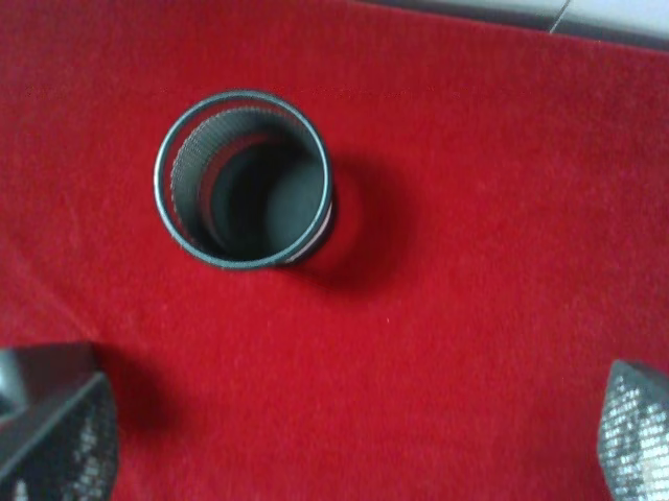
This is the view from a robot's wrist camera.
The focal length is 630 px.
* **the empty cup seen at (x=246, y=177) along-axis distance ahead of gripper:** 293 mm
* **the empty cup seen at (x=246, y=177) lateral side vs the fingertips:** left
